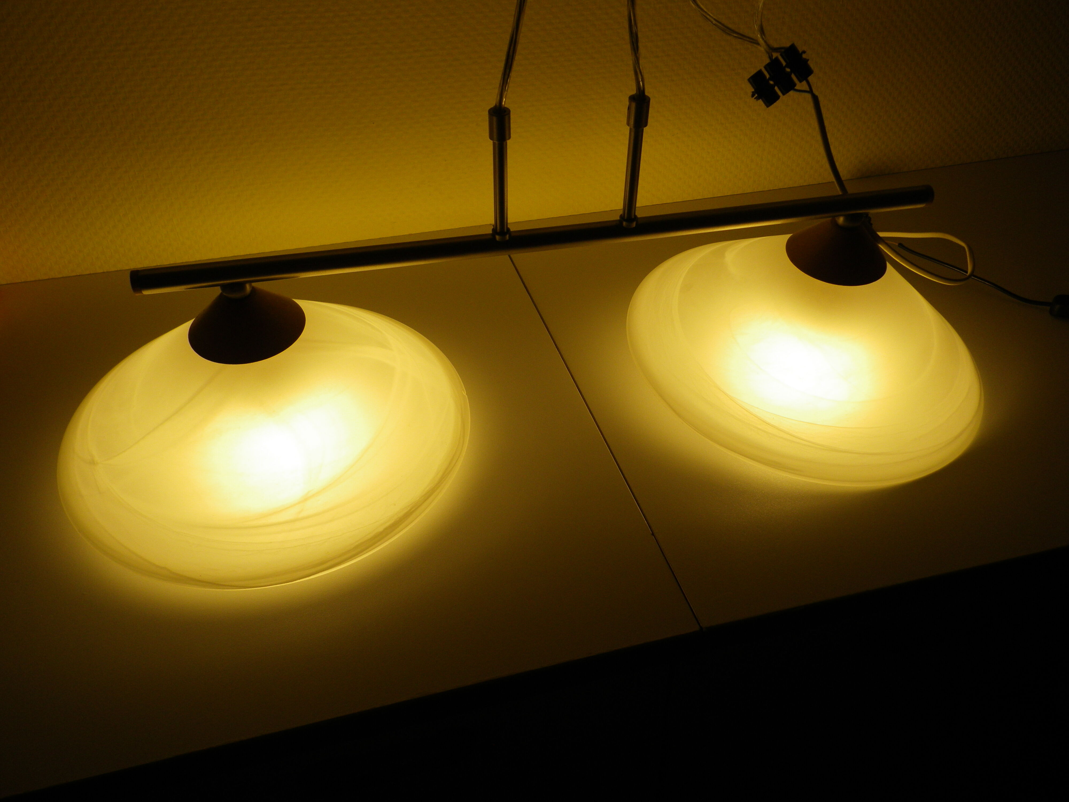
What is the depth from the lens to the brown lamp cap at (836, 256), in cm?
68.0
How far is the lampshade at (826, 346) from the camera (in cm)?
72.8
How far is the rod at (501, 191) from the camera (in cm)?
59.0
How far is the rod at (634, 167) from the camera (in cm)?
59.7
